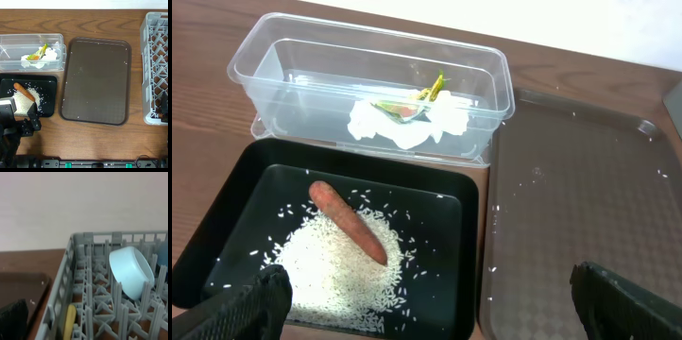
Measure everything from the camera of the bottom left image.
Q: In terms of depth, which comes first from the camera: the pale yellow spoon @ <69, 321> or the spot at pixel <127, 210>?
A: pale yellow spoon @ <69, 321>
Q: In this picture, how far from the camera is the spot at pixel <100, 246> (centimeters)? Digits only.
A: 51.9
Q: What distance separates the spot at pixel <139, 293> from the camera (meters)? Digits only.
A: 0.286
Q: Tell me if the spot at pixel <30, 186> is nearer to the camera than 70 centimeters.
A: Yes.
